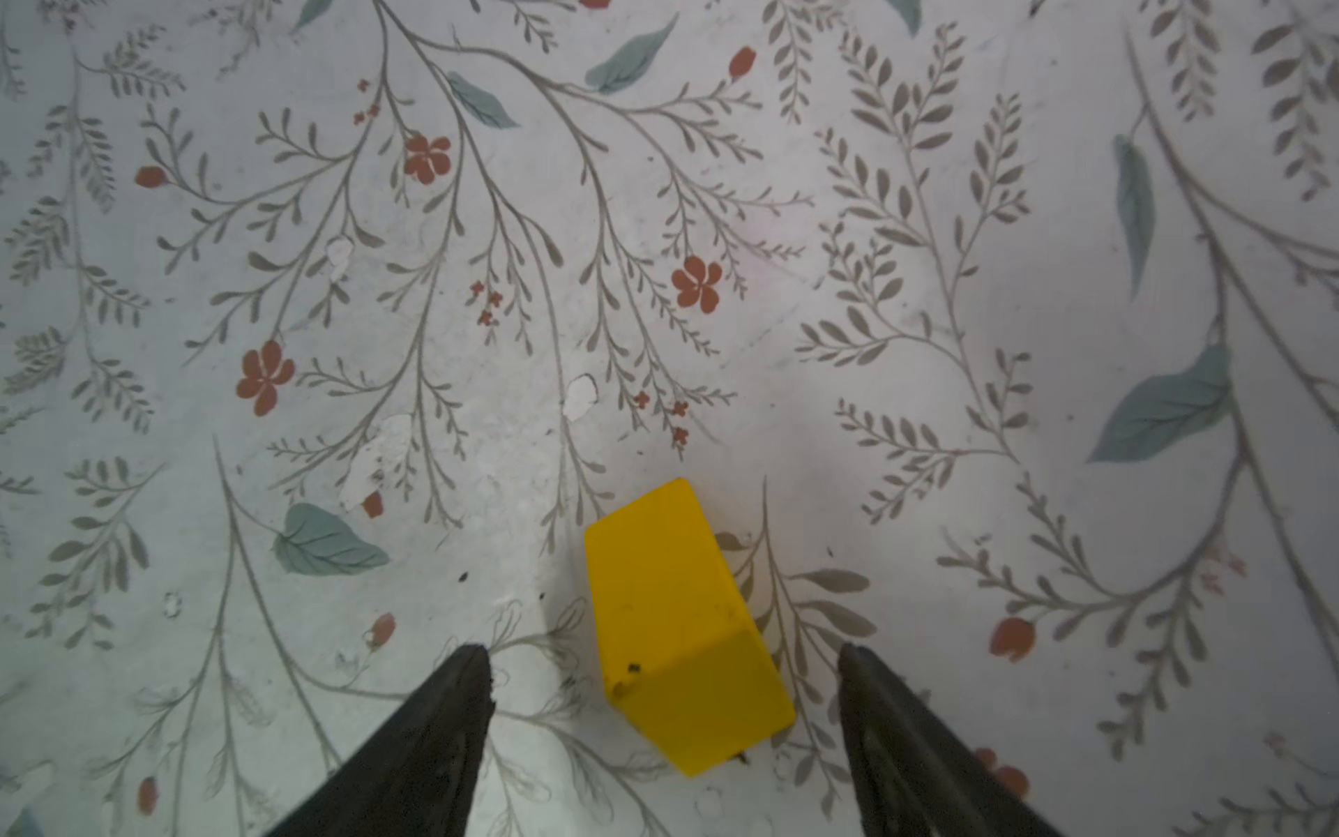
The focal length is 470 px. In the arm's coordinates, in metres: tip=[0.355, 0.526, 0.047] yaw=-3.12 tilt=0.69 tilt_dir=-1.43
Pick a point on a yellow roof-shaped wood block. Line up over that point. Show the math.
Yellow roof-shaped wood block: pixel (694, 684)
Going straight down, the gripper lands at: (659, 674)
Error right in the image ~ 0.007 m
Error up in the image ~ 0.000 m
Image right, in the arm's axes = (cos(yaw), sin(yaw)) = (cos(-3.12), sin(-3.12)) = (-1.000, -0.022)
Image up, in the arm's axes = (-sin(yaw), cos(yaw)) = (0.022, -1.000)
Move = error right * image right + error up * image up = 0.007 * (-1.000, -0.022) + 0.000 * (0.022, -1.000) = (-0.007, 0.000) m
New position = tip + move = (0.355, 0.526) + (-0.007, 0.000) = (0.348, 0.526) m
Distance to move = sqrt((-0.007)**2 + 0.000**2) = 0.007 m
Lined up before moving (within 0.02 m)? 0.007 < 0.02, so yes
